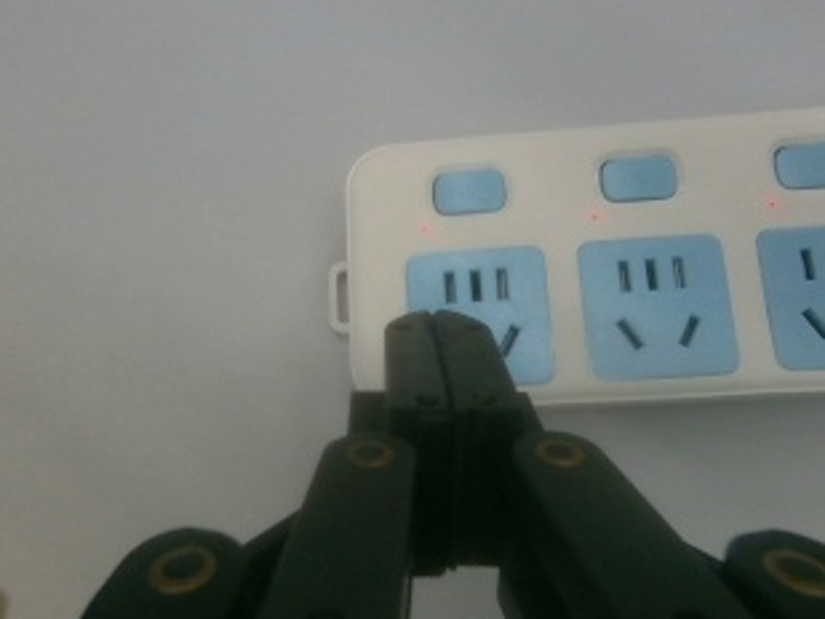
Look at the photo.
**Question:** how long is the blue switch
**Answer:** 18 mm

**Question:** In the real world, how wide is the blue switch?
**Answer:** 12 mm

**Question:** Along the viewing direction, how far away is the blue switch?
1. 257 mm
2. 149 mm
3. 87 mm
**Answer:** 2.

